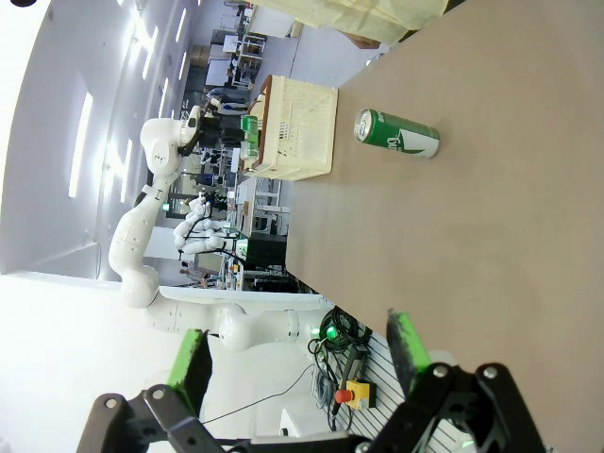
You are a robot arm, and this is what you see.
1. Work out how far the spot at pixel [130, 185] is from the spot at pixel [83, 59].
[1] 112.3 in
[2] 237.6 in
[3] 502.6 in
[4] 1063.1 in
[1] 112.3 in
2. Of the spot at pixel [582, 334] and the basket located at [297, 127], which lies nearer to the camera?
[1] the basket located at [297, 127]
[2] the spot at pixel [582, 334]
[2] the spot at pixel [582, 334]
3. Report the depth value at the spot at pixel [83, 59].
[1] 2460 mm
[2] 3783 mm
[1] 2460 mm
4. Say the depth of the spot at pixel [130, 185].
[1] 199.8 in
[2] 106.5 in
[1] 199.8 in
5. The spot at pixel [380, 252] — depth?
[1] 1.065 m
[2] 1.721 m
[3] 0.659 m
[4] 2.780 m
[3] 0.659 m
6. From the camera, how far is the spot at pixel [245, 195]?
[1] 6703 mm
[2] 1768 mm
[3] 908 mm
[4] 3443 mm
[4] 3443 mm
